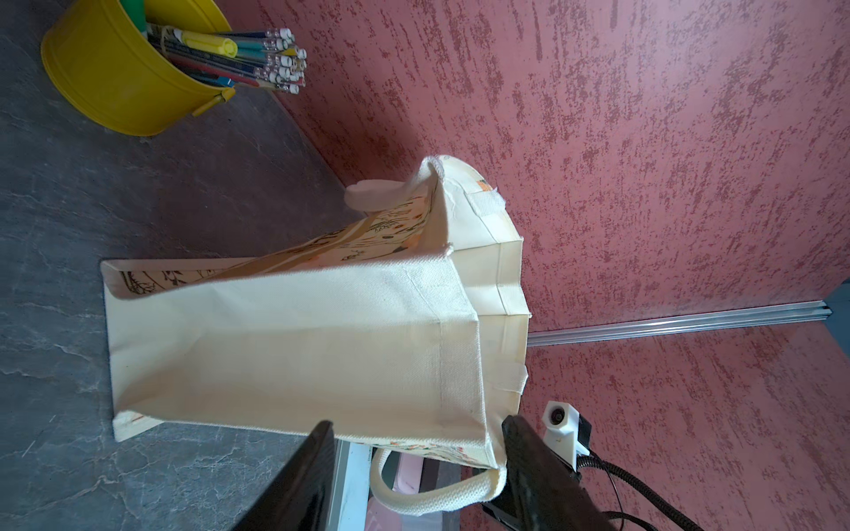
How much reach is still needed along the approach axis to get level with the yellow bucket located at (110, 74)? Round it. 21 cm.
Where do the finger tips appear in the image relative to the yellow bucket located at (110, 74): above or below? Below.
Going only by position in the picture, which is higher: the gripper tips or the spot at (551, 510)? The gripper tips.
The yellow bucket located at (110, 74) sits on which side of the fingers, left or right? Left.
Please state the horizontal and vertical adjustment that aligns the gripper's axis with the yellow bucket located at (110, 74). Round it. 24 cm left / 11 cm up.
